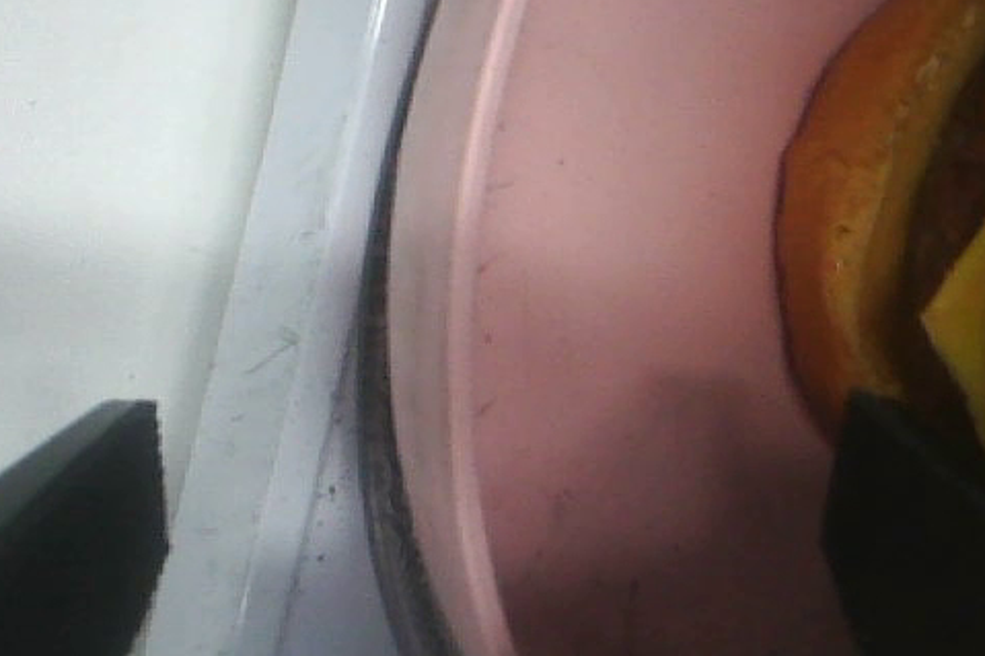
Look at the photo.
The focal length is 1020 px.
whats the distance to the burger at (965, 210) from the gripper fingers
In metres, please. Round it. 0.11 metres.
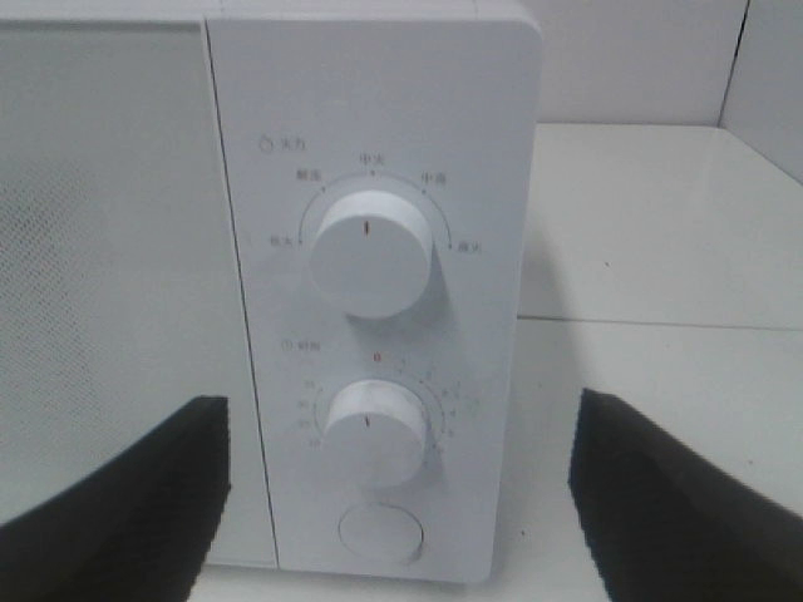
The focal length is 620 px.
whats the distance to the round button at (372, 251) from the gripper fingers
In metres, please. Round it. 0.07 metres.
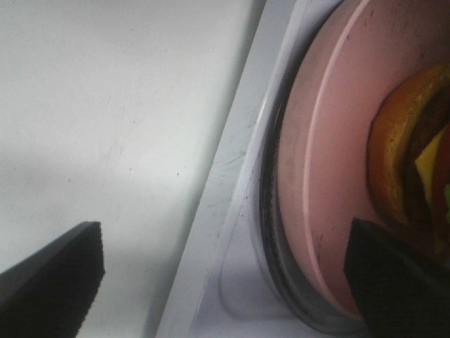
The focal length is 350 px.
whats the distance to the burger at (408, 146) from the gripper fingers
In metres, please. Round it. 0.16 metres.
